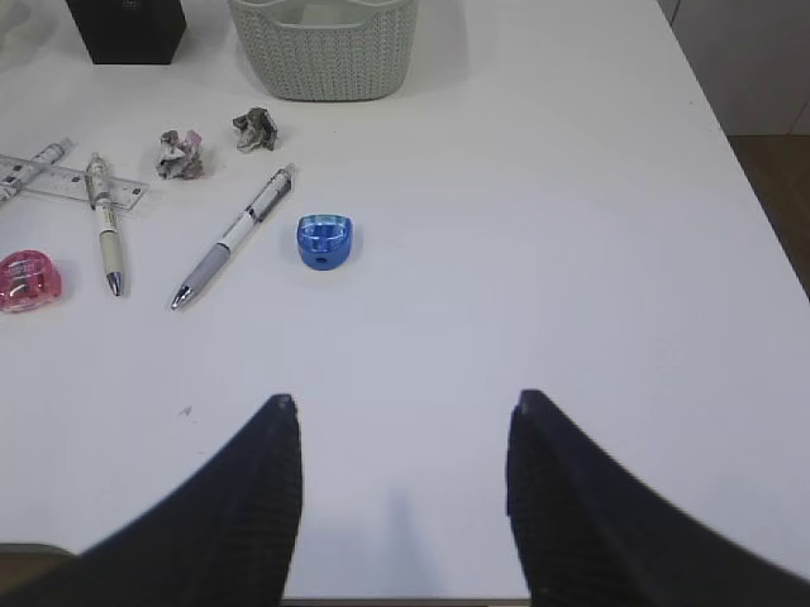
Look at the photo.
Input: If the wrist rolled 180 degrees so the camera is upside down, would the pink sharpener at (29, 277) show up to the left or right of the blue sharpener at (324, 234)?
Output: right
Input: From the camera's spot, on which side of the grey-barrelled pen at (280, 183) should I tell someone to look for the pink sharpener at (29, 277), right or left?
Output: left
